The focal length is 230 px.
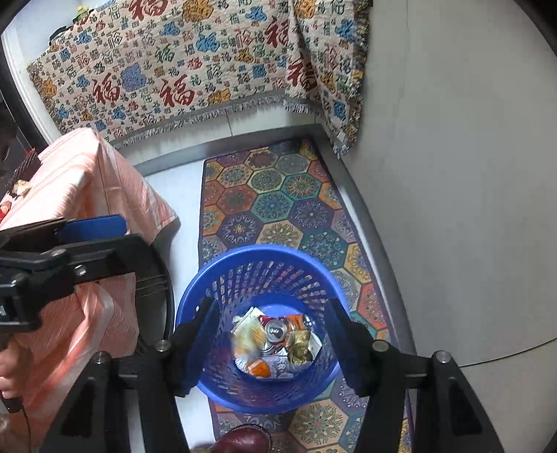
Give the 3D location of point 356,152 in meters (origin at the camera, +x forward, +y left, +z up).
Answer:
(0.561, -0.208, 0.199)

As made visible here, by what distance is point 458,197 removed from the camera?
0.23 metres

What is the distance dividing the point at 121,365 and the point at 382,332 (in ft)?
1.81

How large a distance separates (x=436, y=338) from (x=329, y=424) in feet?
0.97

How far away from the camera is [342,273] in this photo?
1.885 feet

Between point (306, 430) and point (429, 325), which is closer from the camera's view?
point (429, 325)

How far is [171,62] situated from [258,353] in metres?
0.85

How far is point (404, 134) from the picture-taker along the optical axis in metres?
0.33

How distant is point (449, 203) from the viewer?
254mm

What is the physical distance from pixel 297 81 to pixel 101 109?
70.0 cm

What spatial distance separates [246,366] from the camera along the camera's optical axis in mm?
416

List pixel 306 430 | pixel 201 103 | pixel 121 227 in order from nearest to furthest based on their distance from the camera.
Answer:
1. pixel 121 227
2. pixel 306 430
3. pixel 201 103

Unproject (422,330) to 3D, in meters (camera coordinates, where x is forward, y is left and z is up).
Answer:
(0.336, -0.279, -0.193)

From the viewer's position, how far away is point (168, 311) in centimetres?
53.3

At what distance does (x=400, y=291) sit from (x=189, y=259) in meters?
0.58

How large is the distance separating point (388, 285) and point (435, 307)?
0.20 m

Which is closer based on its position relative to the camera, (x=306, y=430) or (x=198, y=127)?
(x=306, y=430)

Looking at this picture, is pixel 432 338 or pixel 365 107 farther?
pixel 365 107

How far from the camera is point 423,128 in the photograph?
273 mm

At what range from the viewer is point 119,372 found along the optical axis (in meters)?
0.06

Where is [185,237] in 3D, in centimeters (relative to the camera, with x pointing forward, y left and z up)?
(69.2, 30.0, -3.2)

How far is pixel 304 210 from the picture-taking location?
711 millimetres

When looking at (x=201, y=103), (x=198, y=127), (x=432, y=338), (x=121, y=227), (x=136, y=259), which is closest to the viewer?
(x=136, y=259)
